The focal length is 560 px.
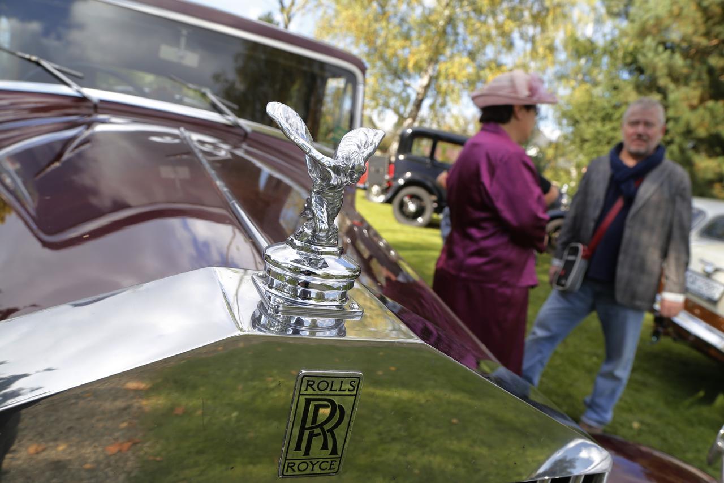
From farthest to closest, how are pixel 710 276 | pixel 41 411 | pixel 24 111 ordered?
1. pixel 710 276
2. pixel 24 111
3. pixel 41 411

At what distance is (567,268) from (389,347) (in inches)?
86.3

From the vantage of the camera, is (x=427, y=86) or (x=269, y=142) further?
(x=427, y=86)

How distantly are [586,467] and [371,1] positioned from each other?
16.2 metres

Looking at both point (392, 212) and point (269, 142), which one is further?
point (392, 212)

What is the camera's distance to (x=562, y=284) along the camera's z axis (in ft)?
9.13

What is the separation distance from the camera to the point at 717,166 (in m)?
9.91

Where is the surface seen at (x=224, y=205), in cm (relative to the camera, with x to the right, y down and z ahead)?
(-33, -8, 131)

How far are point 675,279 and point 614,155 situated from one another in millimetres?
661

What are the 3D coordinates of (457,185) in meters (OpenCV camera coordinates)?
(0.38, -0.23, 2.24)

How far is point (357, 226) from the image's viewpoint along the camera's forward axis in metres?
1.87

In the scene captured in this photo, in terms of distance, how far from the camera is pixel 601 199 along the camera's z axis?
276 cm

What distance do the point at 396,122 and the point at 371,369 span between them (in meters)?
20.8

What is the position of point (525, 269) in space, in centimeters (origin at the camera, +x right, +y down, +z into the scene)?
(66, 11, 224)

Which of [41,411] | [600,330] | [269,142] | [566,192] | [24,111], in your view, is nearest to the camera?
[41,411]

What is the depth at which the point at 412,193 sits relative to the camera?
10.2m

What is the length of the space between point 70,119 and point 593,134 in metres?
15.1

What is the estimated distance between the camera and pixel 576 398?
3.46 m

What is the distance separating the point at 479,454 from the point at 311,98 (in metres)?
1.99

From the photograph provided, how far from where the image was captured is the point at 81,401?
0.68 meters

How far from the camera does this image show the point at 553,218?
8828mm

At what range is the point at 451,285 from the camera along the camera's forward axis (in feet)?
7.45

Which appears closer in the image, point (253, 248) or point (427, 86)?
point (253, 248)
